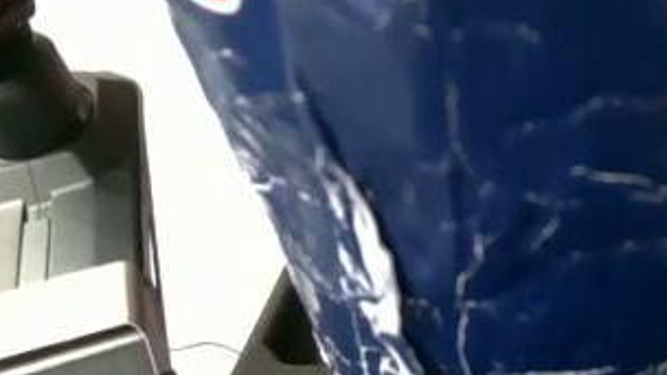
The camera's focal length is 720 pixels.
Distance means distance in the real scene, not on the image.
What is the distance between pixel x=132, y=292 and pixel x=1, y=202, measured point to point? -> Roughly 14.4 cm.
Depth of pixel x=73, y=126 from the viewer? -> Roughly 55.8 cm.
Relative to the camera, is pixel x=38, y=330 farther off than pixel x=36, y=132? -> No.
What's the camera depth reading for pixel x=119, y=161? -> Roughly 55.2 cm.
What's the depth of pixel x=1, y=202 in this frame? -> Roughly 54.7 cm.
